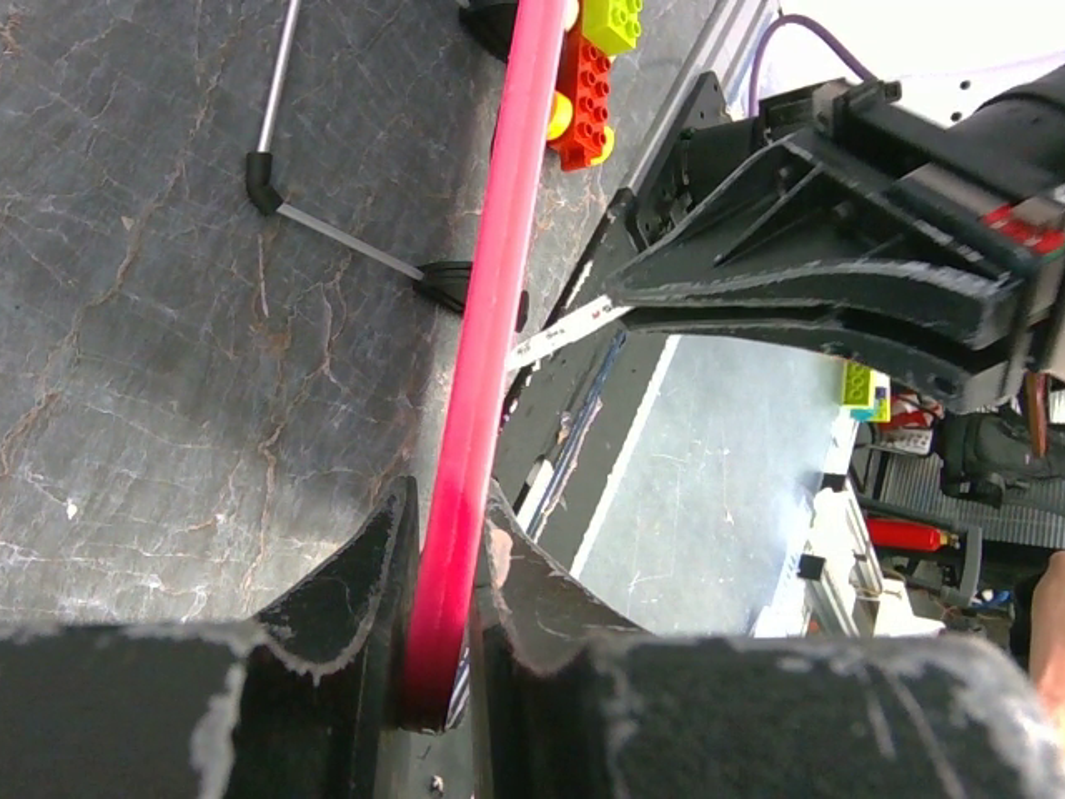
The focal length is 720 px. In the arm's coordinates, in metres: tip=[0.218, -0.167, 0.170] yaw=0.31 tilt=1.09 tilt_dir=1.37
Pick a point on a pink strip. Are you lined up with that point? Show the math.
Pink strip: at (508, 207)
Spot straight below the gripper: (137, 452)
Error right in the picture ~ -0.009 m (measured in the arm's xy plane; from this camera angle, the point appears right of the landing spot)
Error up in the picture ~ 0.052 m
Picture right, in the arm's axes = (cos(yaw), sin(yaw)) = (cos(0.31), sin(0.31)) = (0.952, 0.305)
Picture up, in the arm's axes = (-sin(yaw), cos(yaw)) = (-0.305, 0.952)
Move = error right * picture right + error up * picture up = -0.009 * (0.952, 0.305) + 0.052 * (-0.305, 0.952) = (-0.024, 0.047) m
New position = tip + move = (0.218, -0.167) + (-0.024, 0.047) = (0.194, -0.120) m
Length of the move = sqrt((-0.024)**2 + 0.047**2) = 0.053 m
Lined up (within 0.02 m)? 0.053 >= 0.02, so no
